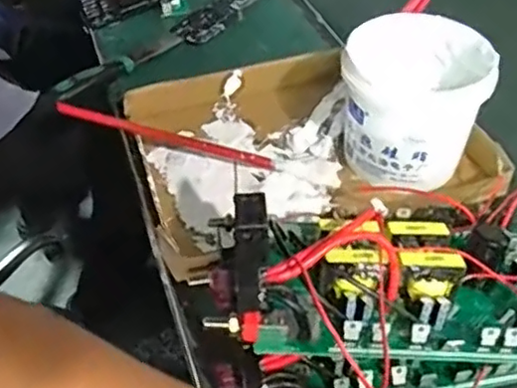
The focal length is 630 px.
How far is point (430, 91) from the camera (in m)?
0.515
